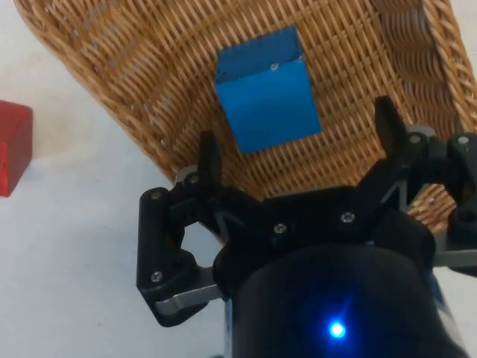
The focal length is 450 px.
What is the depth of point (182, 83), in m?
0.303
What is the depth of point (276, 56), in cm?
24.9
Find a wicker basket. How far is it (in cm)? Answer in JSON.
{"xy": [134, 67], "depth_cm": 27.3}
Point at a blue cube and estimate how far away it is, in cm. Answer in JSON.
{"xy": [266, 92], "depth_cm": 24.8}
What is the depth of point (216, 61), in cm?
29.7
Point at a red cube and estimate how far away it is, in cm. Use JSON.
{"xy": [13, 145], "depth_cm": 30.5}
